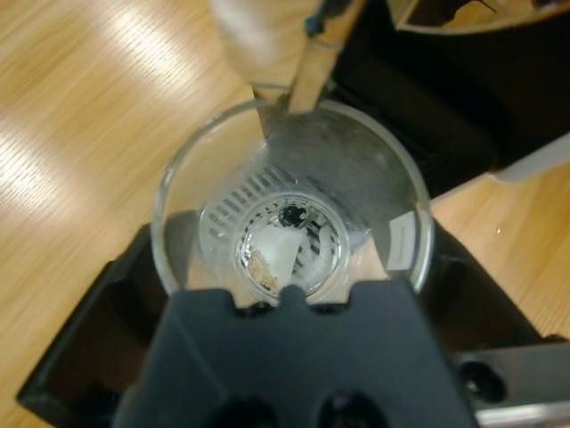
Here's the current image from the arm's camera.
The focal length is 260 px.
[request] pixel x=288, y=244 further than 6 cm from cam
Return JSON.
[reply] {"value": true}
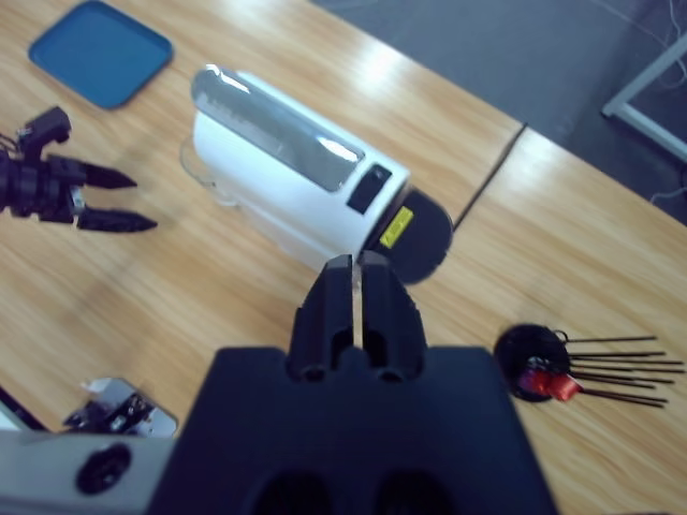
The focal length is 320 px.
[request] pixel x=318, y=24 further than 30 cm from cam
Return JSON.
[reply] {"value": true}
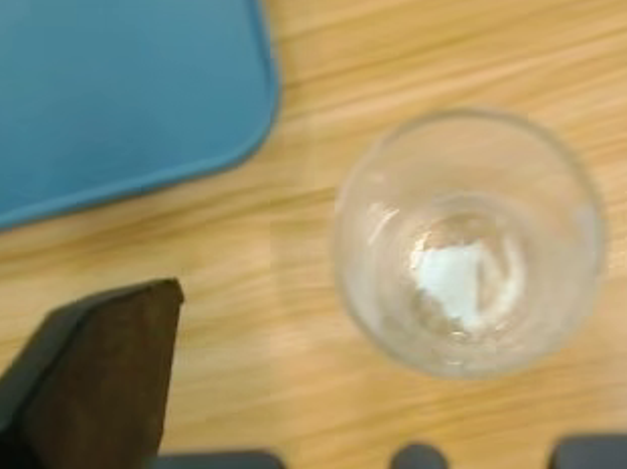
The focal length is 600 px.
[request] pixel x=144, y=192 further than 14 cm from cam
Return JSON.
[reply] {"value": true}
